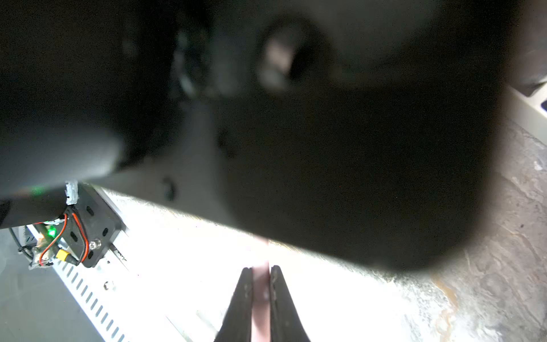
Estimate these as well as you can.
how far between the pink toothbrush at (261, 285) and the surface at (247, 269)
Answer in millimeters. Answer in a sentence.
The vector from the pink toothbrush at (261, 285) to the surface at (247, 269) has a length of 12 millimeters.
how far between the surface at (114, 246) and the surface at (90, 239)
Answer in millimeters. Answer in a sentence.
The vector from the surface at (114, 246) to the surface at (90, 239) has a length of 32 millimeters.
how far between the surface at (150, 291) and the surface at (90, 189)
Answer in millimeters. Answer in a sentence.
The vector from the surface at (150, 291) to the surface at (90, 189) has a length of 152 millimeters.
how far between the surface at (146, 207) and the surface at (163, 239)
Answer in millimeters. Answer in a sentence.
The vector from the surface at (146, 207) to the surface at (163, 239) has a length of 44 millimeters.
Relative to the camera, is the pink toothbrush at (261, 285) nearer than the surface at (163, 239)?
Yes
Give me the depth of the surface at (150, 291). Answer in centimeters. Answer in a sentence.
The estimated depth of the surface at (150, 291) from the camera is 23.3 centimeters.
